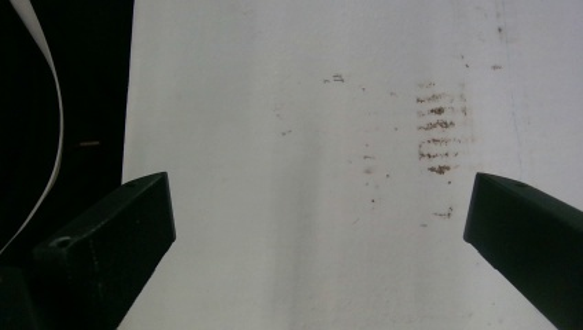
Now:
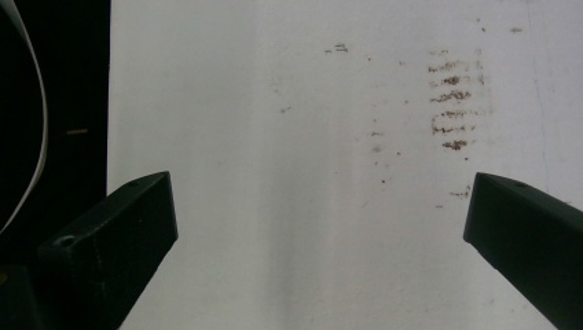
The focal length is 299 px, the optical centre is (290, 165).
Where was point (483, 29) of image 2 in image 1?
[466, 65]
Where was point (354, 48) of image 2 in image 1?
[349, 79]
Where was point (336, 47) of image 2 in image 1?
[333, 77]
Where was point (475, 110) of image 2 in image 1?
[458, 138]
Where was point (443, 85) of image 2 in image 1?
[430, 115]
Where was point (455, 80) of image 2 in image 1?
[441, 110]
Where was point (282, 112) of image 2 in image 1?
[283, 134]
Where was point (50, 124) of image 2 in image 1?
[65, 135]
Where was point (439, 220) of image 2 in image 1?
[423, 238]
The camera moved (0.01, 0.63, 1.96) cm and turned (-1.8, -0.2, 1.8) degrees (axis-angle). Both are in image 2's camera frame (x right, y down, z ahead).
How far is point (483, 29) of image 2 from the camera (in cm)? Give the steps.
Same point in image 1: (466, 65)
Lens distortion: small
Without the rotation = (466, 65) rotated by (1.8, 0.2, -1.8) degrees = (466, 49)
Parallax in y = 49 − 29 = 20 px
Pixels from centre = 49 − 165 = -116 px
Depth = (focal length × move down − pixels from centre × move ahead) ÷ parallax = (299 × 0.63 − (-116) × 1.96) ÷ 20 = (188.37 − (-227.36)) ÷ 20 = 415.73 ÷ 20 = 20.8 cm
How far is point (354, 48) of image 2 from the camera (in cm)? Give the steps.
Same point in image 1: (349, 79)
Lens distortion: small
Without the rotation = (349, 79) rotated by (1.8, 0.2, -1.8) degrees = (348, 67)
Parallax in y = 67 − 48 = 19 px
Pixels from centre = 67 − 165 = -98 px
Depth = (focal length × move down − pixels from centre × move ahead) ÷ parallax = (299 × 0.63 − (-98) × 1.96) ÷ 19 = (188.37 − (-192.08)) ÷ 19 = 380.45 ÷ 19 = 20.0 cm
